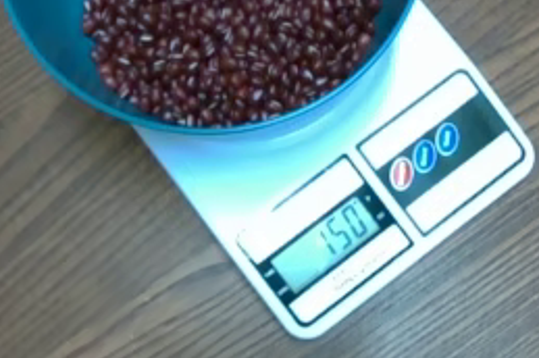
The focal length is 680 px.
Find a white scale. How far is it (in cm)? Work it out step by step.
Location: (329, 196)
Opposite edges: (220, 239), (467, 56)
Span in the image = √((467 − 220)² + (239 − 56)²) = 307 px
True span ≈ 15.3 cm
Depth = focal length × true span / span in the image = 680 × 15.3 / 307 = 33.9 cm
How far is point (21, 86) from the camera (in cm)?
35.5
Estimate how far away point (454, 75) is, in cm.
33.7
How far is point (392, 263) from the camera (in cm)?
33.1
